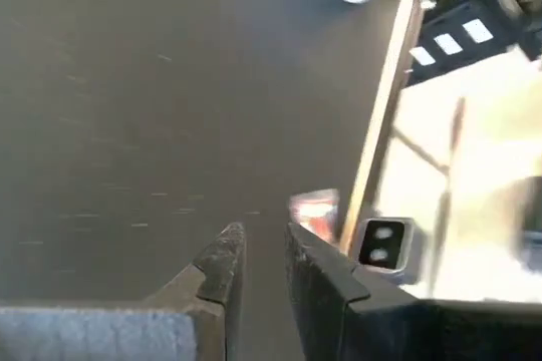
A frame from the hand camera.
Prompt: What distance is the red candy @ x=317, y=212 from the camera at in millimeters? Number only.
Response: 272

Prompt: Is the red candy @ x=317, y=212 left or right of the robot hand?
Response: right

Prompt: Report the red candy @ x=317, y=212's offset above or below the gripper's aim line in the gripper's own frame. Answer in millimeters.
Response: 60 down

